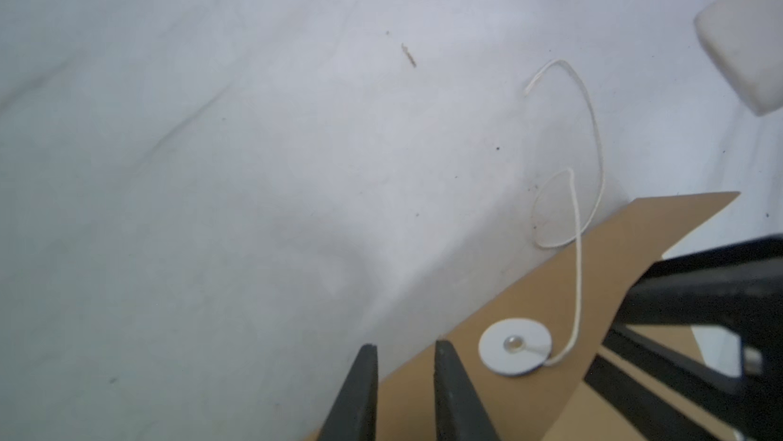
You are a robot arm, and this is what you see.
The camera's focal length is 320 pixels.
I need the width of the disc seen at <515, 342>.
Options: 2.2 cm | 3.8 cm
2.2 cm

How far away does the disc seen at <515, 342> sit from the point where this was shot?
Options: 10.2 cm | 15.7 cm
10.2 cm

